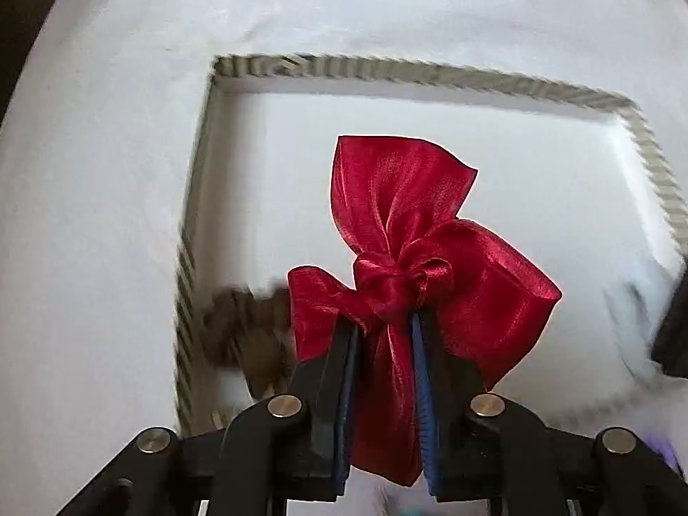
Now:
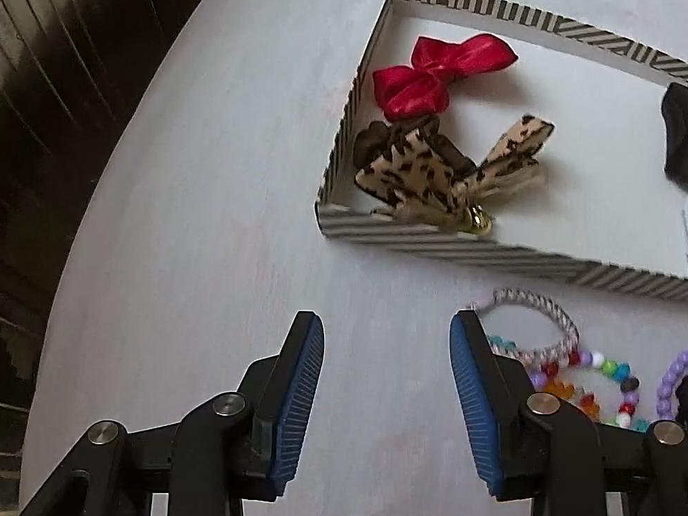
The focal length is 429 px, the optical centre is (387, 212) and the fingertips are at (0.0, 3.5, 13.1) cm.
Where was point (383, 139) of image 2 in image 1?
[233, 316]
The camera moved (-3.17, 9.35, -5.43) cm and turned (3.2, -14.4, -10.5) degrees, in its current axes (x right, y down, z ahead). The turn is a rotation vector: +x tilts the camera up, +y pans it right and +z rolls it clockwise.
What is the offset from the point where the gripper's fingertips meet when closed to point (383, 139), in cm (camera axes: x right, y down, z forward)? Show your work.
Same point in image 1: (233, 316)
Lens distortion: small
Corrected for the turn = (233, 316) rotated by (-3.2, 14.4, 10.5) degrees = (328, 316)
Disparity in y = 316 − 139 = 177 px
Pixels from centre = 316 − 212 = 104 px
Depth = (focal length × move down − pixels from centre × move ahead) ÷ disparity = (429 × 9.35 − 104 × (-5.43)) ÷ 177 = (4011.15 − (-564.72)) ÷ 177 = 4575.87 ÷ 177 = 25.9 cm
Right of the camera = (x − centre x) × depth ÷ focal length = (383 − 387) × 25.9 ÷ 429 = -0.2 cm
Down from the camera = (y − centre y) × depth ÷ focal length = (139 − 212) × 25.9 ÷ 429 = -4.4 cm
Offset = (right, down, depth) − fingertips = (-0.2, -4.4, 25.9) − (0.0, 3.5, 13.1) = (-0.2, -7.9, 12.8) cm
Would the fingertips close on that exact spot? no
